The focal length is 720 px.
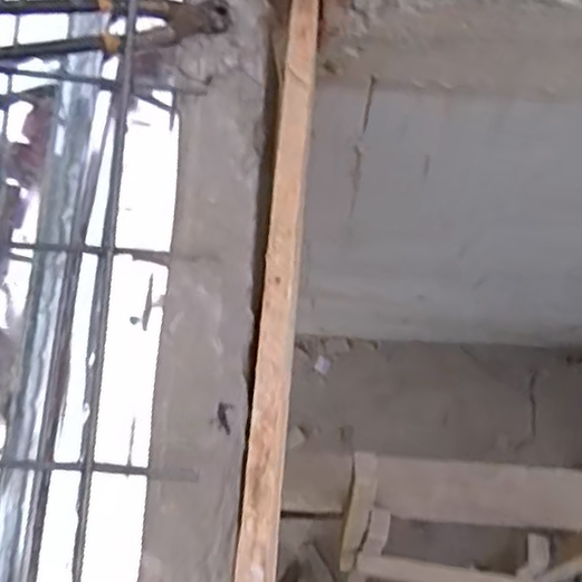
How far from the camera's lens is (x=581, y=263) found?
4.863ft

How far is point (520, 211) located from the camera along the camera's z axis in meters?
1.218

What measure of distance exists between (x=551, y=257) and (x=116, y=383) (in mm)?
1154

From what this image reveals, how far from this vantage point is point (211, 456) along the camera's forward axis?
543 millimetres

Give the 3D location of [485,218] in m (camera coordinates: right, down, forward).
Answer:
(0.348, -0.130, 1.276)

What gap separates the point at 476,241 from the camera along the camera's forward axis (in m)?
1.431

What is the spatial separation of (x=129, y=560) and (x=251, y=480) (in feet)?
1.805

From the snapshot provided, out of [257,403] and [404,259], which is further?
[404,259]

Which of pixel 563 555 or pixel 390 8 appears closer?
pixel 390 8

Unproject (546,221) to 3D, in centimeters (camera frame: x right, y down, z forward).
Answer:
(45.2, -12.3, 125.7)

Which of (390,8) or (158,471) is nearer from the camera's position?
(158,471)

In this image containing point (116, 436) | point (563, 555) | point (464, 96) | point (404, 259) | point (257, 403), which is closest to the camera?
point (257, 403)

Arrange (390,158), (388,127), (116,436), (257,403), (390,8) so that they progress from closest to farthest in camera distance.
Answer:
(257,403) → (116,436) → (390,8) → (388,127) → (390,158)

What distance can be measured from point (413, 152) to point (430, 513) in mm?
810

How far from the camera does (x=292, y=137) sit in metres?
0.519

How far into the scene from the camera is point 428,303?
7.357 ft

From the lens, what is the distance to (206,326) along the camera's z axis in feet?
1.850

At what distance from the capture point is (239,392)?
552 millimetres

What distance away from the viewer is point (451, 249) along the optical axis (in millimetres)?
1517

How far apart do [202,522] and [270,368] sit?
132 millimetres

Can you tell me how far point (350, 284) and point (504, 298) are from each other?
419mm

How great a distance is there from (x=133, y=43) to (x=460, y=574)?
1.291 metres

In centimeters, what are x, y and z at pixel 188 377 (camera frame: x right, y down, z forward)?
(-7.8, 6.4, 55.8)
